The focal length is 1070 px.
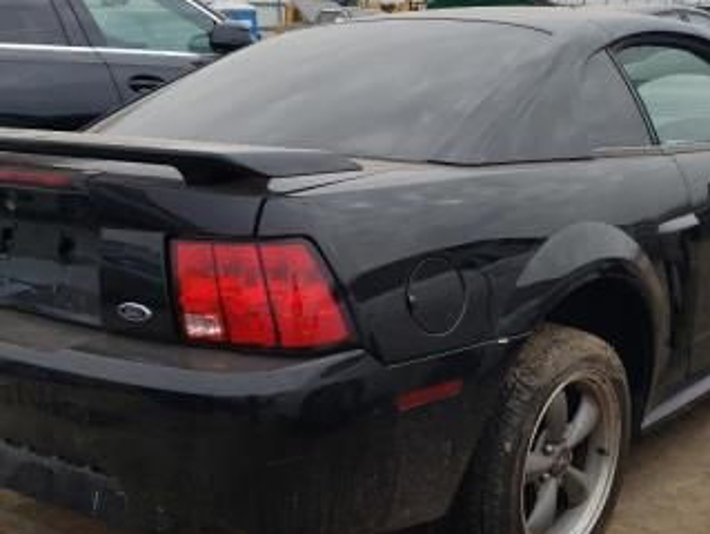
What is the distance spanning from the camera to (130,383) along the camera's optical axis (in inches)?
86.3

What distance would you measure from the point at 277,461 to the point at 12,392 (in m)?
0.67

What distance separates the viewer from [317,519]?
2.24 meters

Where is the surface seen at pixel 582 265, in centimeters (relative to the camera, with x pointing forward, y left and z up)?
(266, -57, 0)

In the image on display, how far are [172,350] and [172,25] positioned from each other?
11.8 ft

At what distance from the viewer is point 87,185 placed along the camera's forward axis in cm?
234

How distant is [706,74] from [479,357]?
176 centimetres

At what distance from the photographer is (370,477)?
7.46 ft

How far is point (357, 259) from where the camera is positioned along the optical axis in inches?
87.3

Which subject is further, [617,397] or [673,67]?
[673,67]

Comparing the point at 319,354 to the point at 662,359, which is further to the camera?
the point at 662,359

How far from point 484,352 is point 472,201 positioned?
0.35 metres

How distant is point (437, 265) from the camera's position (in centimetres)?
234

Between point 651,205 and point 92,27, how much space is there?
319 cm

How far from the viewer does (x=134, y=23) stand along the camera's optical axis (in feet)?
17.6

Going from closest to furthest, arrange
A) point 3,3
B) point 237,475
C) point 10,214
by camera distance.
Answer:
point 237,475
point 10,214
point 3,3

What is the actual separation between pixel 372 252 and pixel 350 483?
49cm

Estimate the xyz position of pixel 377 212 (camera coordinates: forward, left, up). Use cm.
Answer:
(229, -5, 12)

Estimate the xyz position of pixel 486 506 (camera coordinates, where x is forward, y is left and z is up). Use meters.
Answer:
(2.55, -0.31, -0.57)

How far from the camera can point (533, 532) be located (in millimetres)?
2780

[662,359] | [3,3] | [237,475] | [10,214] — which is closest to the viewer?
[237,475]

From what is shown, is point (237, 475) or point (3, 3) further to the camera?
point (3, 3)

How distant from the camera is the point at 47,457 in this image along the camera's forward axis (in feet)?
7.96
